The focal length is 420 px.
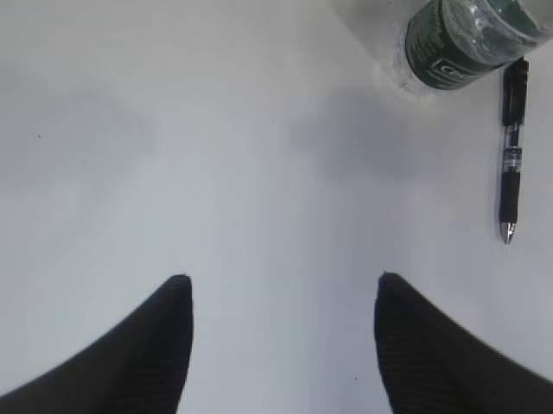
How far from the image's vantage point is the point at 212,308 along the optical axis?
11.93 inches

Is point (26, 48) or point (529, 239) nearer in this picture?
point (26, 48)

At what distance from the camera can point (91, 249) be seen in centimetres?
29.6

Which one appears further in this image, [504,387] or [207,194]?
[207,194]

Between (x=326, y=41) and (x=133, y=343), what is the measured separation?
0.282 metres

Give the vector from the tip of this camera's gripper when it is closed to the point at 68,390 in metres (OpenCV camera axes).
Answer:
(-0.035, -0.001, -0.053)

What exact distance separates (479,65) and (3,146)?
31.0 cm

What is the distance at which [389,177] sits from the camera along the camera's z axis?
0.320 m

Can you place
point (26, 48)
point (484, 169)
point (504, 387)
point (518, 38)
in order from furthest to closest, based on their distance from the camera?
1. point (484, 169)
2. point (26, 48)
3. point (518, 38)
4. point (504, 387)

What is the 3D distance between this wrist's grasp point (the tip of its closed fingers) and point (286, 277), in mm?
191

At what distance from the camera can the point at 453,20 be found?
23.6cm

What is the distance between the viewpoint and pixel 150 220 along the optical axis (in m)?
0.301

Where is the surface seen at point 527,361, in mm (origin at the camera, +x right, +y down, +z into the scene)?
(191, 129, 327)

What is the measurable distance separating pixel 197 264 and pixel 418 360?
231 mm

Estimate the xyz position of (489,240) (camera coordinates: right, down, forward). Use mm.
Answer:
(162, 36, 327)

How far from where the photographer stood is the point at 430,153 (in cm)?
32.4

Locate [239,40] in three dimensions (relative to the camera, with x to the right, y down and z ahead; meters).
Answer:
(-0.027, -0.112, 0.311)

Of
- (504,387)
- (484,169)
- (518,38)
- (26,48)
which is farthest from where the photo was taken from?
(484,169)

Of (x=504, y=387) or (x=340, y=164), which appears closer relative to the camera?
(x=504, y=387)

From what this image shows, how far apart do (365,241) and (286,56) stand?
5.88 inches

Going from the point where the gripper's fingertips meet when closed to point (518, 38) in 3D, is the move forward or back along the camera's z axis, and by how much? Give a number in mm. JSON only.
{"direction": "forward", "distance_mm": 97}

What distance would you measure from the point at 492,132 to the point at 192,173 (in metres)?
0.231

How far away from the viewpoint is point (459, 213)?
325mm

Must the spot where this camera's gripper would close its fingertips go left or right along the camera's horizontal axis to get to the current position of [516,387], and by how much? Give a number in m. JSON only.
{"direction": "right", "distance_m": 0.035}

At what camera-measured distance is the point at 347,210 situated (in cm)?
31.6

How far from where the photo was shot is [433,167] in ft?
1.063

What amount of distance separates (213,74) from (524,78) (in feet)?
0.765
